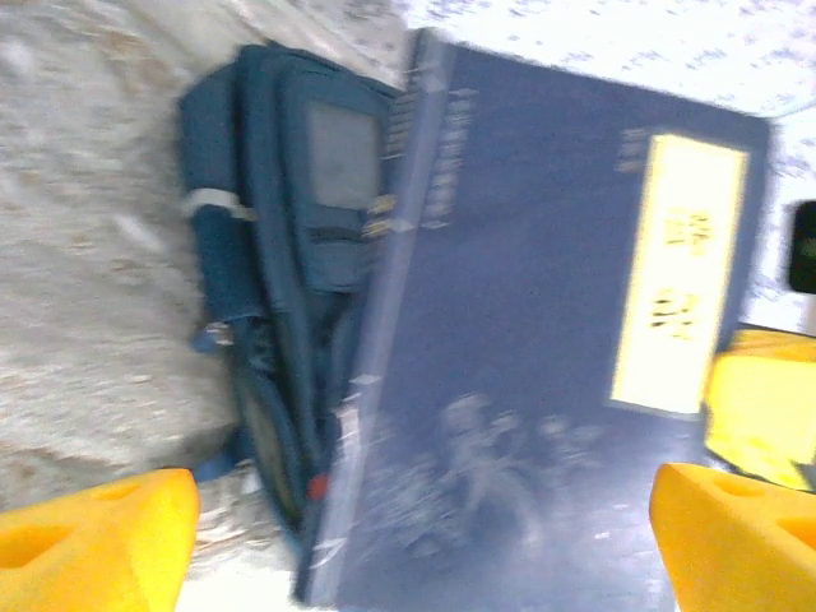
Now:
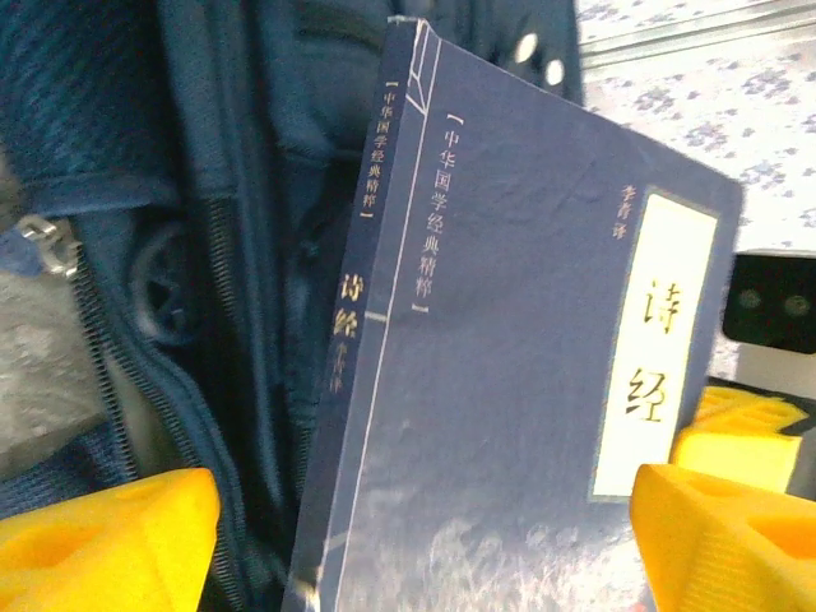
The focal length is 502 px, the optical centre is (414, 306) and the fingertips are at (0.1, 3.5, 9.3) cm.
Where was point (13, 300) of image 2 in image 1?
[201, 365]
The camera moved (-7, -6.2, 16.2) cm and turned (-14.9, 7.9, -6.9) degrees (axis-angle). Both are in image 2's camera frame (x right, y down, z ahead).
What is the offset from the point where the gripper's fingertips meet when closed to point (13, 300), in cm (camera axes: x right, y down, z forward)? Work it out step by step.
In image 1: (201, 365)
Lens distortion: small
Without the rotation = (201, 365) rotated by (14.9, -7.9, 6.9) degrees = (113, 200)
Shift in x = 113 - 13 = 100 px
Pixels from centre = 113 - 414 = -301 px
Depth = (focal length * move right - pixels from centre * move ahead) / shift = (502 * (-7) - (-301) * 16.2) / 100 = (-3514 - (-4876.2)) / 100 = 1362.2 / 100 = 13.6 cm
Right of the camera: about -11.0 cm
Down from the camera: about -0.2 cm
From the fingertips = (right, down, depth) - fingertips = (-11.0, -0.2, 13.6) - (0.1, 3.5, 9.3) = (-11.1, -3.7, 4.3) cm
Would closing now pinch that exact spot? no
